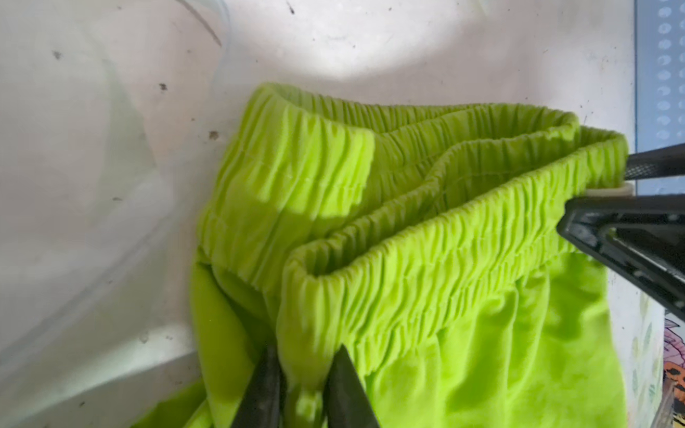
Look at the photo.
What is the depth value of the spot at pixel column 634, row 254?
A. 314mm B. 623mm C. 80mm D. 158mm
D
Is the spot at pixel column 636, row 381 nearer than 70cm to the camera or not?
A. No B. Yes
B
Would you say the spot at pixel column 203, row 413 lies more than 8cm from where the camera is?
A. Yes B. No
A
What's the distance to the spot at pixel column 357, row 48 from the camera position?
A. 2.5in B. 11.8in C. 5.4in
C
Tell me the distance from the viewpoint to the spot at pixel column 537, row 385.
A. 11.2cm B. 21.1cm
B
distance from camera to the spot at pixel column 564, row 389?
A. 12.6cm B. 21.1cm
B
